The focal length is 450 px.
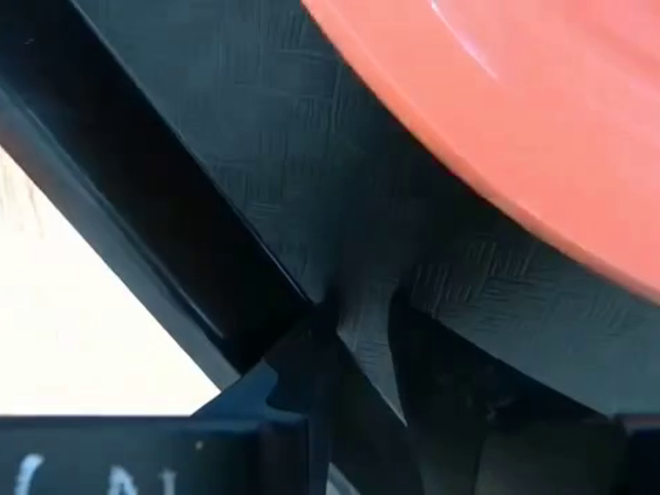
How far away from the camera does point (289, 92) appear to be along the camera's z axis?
8.4 cm

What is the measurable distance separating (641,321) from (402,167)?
0.058m

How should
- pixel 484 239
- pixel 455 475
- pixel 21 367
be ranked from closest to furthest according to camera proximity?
pixel 455 475 < pixel 484 239 < pixel 21 367

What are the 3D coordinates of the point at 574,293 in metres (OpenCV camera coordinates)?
(0.050, 0.009, 0.091)

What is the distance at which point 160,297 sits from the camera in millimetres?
97

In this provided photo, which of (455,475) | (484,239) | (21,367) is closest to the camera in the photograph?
(455,475)

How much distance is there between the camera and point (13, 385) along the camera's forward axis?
4.81 inches

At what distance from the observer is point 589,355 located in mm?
95

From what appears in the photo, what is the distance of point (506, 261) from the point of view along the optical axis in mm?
91

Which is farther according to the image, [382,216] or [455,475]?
[382,216]

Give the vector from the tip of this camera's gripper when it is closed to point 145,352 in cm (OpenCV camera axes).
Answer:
(-5.6, 0.7, 0.3)

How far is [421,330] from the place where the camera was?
86 millimetres

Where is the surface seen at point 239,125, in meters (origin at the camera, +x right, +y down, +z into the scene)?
(-0.018, -0.024, 0.088)

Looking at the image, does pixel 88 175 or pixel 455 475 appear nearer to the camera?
pixel 455 475

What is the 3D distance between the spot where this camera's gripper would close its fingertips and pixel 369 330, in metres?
0.007

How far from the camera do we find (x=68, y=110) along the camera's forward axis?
8.9 cm

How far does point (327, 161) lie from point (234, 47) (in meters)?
0.027

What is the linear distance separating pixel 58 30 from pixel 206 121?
0.035m

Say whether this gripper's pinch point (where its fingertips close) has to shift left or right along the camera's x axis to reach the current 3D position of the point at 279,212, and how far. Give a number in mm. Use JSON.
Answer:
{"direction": "left", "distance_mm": 20}

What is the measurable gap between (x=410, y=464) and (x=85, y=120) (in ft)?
0.363

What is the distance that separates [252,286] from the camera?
3.99 inches

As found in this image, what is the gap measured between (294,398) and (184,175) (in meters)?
0.057

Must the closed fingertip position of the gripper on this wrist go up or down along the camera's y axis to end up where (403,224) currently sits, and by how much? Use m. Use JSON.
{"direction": "up", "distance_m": 0.025}

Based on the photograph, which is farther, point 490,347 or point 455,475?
point 490,347

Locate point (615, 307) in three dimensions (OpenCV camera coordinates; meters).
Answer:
(0.058, 0.012, 0.090)

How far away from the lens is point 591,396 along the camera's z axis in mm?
98
